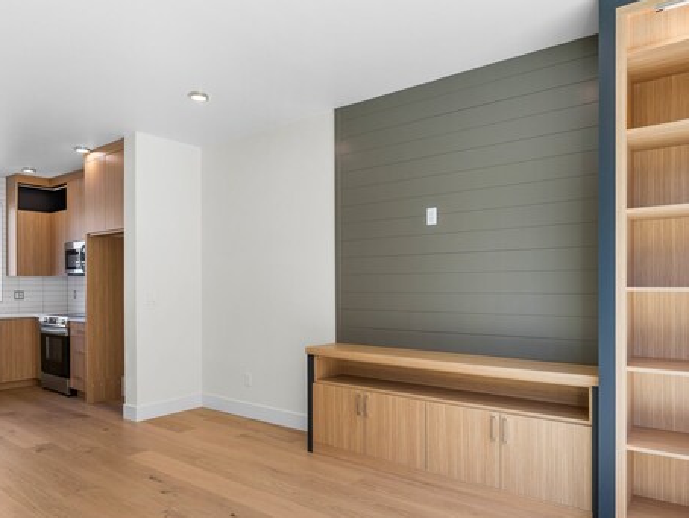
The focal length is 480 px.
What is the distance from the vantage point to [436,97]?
3466 millimetres

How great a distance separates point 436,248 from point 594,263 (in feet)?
3.46

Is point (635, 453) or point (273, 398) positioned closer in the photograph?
point (635, 453)

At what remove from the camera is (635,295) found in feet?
8.14

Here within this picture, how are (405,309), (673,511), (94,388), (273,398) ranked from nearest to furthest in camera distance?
(673,511), (405,309), (273,398), (94,388)

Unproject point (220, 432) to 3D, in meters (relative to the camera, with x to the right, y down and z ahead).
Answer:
(-1.05, 1.48, 4.10)

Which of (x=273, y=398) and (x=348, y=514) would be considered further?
(x=273, y=398)

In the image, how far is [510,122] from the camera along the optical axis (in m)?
3.11

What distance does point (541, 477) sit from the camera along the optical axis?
2.54 meters

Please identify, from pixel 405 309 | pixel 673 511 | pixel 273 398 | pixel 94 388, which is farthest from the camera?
pixel 94 388

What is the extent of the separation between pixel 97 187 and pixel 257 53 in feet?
9.47

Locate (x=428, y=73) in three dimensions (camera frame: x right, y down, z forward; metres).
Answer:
(0.59, -1.26, 3.37)

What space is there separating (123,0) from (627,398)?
317cm

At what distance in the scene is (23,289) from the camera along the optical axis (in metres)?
6.60

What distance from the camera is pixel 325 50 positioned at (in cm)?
307

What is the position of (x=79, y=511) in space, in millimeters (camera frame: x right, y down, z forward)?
(-1472, 1411, 2702)

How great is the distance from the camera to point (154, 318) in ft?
15.4

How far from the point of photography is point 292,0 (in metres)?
2.54

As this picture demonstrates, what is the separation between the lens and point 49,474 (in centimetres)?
325

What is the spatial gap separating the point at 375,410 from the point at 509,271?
1.29 meters

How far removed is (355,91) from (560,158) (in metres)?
1.60

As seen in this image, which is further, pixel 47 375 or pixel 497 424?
pixel 47 375

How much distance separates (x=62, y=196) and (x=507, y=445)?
20.4 feet
